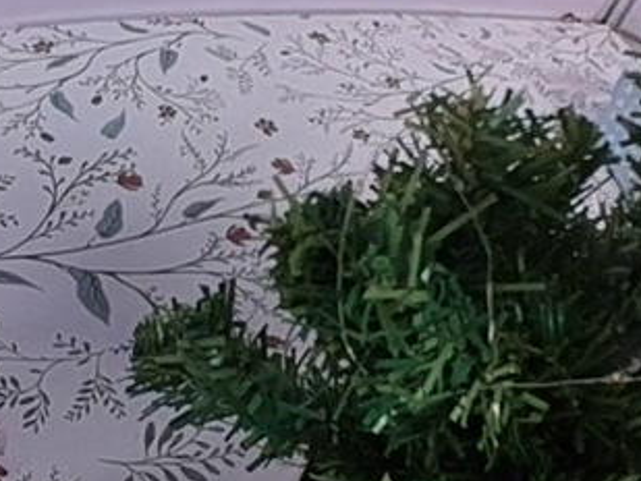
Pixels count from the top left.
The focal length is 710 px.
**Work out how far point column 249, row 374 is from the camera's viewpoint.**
17.8 cm.

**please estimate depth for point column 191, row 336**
17.2 cm.

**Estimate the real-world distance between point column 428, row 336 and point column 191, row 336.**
6.4 cm.

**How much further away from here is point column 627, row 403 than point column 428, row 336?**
2.1 cm.

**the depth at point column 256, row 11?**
60.2 cm.

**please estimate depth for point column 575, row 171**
17.0 cm.

